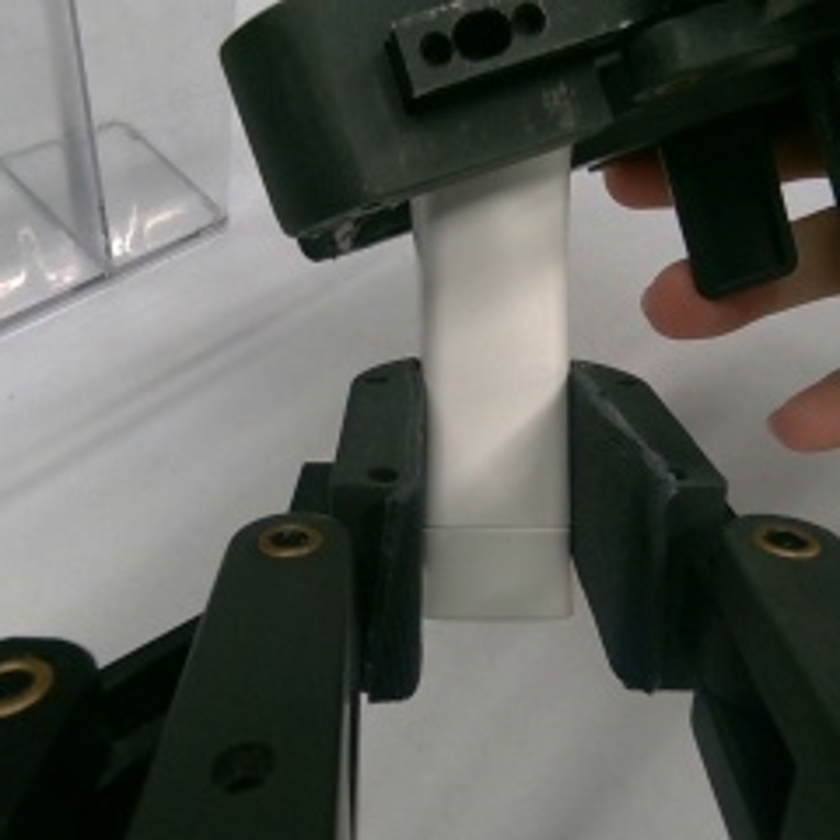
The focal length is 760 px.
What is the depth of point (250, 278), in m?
0.22
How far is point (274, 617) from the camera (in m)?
0.06
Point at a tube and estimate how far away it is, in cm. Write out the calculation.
Position in the image: (498, 428)
Opposite edges: (428, 385), (565, 385)
Span in the image = 565 − 428 = 137 px
Real span ≈ 1.9 cm
Distance from the camera = focal length × real span ÷ span in the image = 760 × 1.9 ÷ 137 = 10.5 cm
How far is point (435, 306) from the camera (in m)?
0.10
